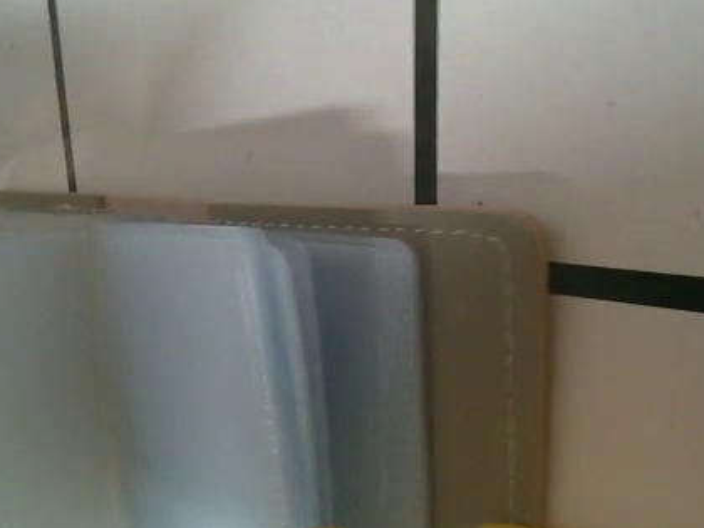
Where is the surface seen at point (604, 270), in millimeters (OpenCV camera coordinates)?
(30, 1, 76)

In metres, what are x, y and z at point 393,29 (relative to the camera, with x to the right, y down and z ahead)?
(0.006, -0.032, 0.093)

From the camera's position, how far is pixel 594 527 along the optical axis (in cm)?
8.0

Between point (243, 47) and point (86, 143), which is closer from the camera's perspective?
point (243, 47)

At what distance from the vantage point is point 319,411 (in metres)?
0.101

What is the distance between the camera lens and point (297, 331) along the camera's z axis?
100 millimetres

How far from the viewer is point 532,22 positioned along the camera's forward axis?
0.259ft

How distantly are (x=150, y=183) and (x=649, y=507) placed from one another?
4.23 inches

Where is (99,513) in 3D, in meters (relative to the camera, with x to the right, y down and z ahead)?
(-0.052, 0.051, 0.136)

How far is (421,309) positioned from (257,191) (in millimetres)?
41

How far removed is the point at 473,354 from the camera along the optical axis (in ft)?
0.276

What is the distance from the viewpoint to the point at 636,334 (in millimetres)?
74

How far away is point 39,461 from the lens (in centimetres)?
12.3

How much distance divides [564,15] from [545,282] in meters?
0.031

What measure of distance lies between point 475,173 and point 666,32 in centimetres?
2.7

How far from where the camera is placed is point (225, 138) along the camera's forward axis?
0.119 m

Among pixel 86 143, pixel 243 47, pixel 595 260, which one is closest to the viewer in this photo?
pixel 595 260

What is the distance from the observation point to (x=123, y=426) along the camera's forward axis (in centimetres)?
13.6

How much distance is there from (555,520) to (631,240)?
1.51 inches

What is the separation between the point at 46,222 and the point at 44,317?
0.169 feet

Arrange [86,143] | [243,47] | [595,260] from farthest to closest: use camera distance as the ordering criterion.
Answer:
[86,143]
[243,47]
[595,260]

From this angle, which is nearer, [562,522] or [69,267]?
[562,522]
